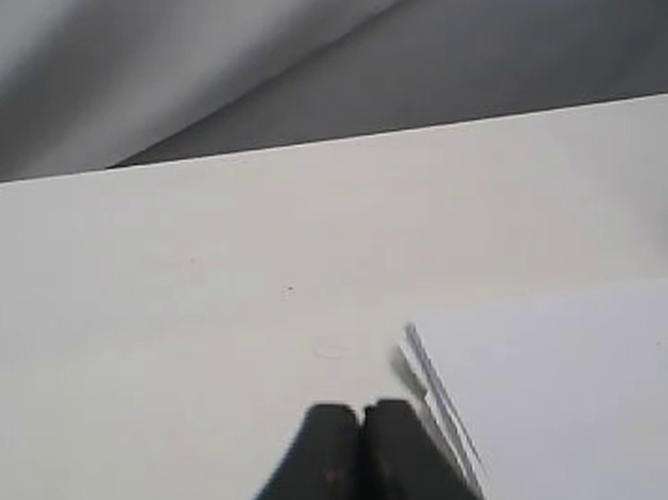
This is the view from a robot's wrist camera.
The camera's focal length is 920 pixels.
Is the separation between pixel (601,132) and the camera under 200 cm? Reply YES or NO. YES
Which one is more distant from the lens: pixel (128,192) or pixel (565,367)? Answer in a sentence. Pixel (128,192) is the more distant one.
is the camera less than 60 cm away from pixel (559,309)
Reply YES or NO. YES
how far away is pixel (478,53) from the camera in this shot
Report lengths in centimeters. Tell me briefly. Somewhere near 112.0 cm.
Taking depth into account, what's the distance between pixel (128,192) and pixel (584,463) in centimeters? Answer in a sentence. My estimate is 41.5 cm.
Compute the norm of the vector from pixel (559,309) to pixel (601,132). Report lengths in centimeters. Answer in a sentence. It comes to 27.9 cm.
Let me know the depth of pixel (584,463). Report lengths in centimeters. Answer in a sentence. The depth is 38.6 cm.
